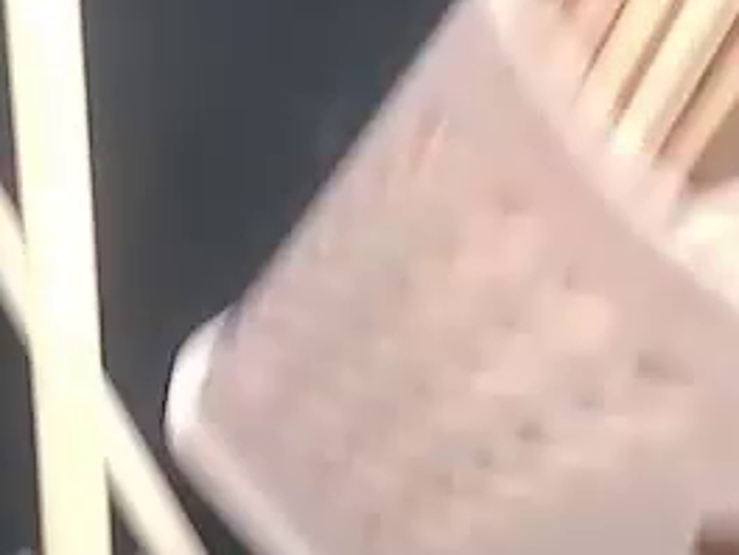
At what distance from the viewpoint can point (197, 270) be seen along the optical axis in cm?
30.1

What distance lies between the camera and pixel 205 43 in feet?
1.087

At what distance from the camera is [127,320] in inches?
11.31

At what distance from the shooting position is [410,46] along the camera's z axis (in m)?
0.361

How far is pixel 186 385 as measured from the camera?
0.287 meters

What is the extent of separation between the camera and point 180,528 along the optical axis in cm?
27.2

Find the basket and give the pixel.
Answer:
(482, 396)

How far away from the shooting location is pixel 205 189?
312 millimetres

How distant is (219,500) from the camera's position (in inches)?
10.97

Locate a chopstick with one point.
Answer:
[37, 172]
